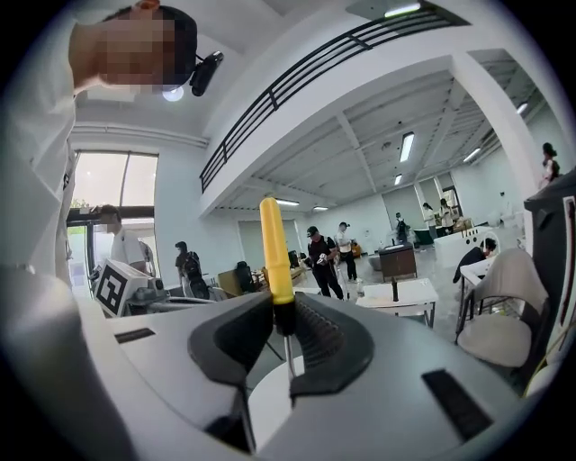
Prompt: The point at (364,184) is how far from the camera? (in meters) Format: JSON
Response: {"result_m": 4.08}

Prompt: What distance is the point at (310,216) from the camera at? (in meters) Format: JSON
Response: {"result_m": 6.05}

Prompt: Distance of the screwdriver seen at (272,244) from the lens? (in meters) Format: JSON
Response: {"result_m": 0.10}

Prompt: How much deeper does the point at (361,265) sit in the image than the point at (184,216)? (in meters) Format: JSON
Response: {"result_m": 1.33}

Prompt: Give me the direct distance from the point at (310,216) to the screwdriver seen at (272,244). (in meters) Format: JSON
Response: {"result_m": 6.07}

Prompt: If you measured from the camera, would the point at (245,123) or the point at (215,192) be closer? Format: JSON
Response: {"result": "point at (245,123)"}

